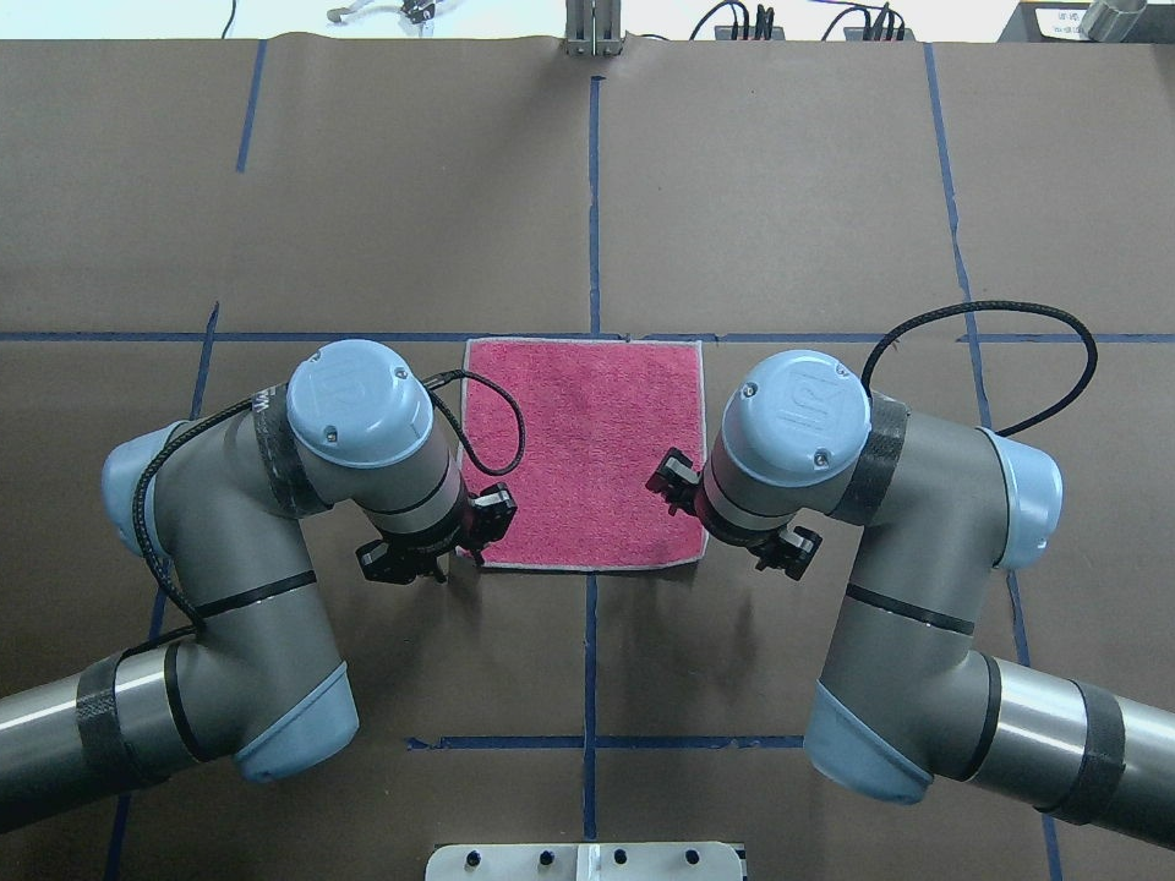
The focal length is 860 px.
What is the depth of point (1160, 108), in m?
1.02
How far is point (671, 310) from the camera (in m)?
0.91
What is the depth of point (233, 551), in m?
0.50
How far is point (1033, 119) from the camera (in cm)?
100.3
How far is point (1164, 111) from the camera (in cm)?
101.4
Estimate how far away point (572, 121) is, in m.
0.99
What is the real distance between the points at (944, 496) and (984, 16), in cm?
101.1
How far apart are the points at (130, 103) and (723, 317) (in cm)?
73.4
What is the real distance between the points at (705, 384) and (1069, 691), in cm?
47.1
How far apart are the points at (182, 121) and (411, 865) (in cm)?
83.9
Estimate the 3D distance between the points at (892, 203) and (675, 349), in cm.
31.1
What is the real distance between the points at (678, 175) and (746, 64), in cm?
18.0
